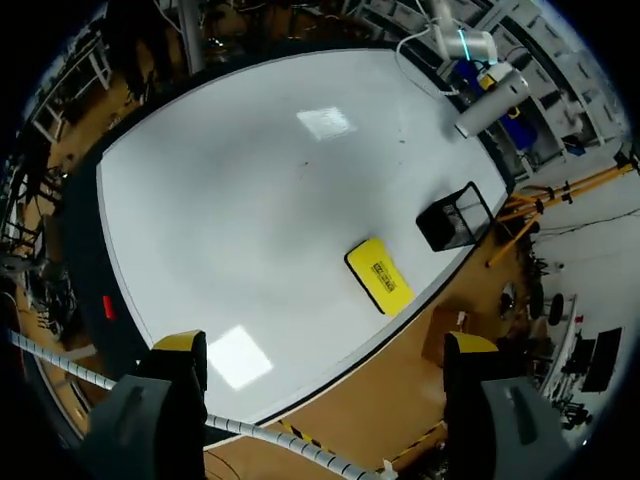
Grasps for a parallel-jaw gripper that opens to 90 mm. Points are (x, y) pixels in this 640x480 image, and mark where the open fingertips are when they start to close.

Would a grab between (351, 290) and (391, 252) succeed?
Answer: Yes

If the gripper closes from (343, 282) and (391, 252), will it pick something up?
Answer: Yes

